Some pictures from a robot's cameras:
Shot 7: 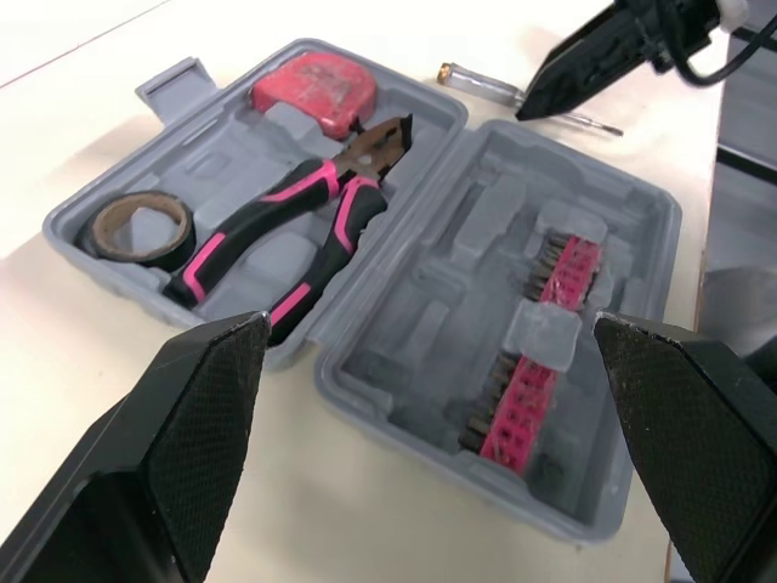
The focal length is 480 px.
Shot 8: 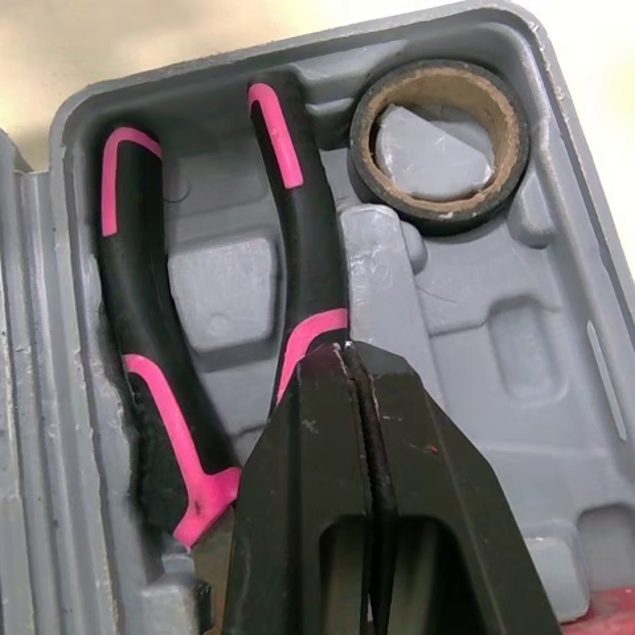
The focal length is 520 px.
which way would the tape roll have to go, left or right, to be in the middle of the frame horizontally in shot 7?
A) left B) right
B)
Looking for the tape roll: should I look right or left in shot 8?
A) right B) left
A)
